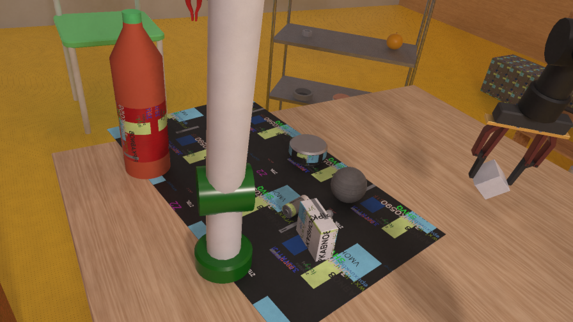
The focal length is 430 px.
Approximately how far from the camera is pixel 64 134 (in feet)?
6.724

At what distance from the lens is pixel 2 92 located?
7.646 feet

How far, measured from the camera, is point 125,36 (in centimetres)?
70.0

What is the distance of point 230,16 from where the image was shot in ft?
1.250

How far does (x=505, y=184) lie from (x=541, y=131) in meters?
0.109

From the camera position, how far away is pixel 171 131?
989 millimetres

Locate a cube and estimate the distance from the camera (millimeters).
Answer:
(490,180), 699 millimeters

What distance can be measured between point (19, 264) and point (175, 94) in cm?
135.6

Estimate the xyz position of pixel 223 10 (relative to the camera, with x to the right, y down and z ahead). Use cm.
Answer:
(-5.6, -13.4, 37.8)

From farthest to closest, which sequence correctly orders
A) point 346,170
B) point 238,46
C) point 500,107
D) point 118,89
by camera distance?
1. point 346,170
2. point 118,89
3. point 500,107
4. point 238,46

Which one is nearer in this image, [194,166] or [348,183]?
[348,183]

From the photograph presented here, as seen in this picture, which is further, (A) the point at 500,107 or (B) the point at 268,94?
(B) the point at 268,94

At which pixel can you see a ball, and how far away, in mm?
[348,184], 788 mm

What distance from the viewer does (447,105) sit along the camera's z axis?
1254 mm

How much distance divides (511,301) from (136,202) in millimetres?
653

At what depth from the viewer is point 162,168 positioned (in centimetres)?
84.4

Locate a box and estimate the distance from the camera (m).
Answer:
[316,229], 0.673 m

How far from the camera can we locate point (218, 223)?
1.956 feet

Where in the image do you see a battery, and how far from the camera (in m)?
[293,206], 0.770 m

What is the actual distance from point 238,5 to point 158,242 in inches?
18.06

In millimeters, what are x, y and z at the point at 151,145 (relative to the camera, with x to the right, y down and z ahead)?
(-254, -29, 797)
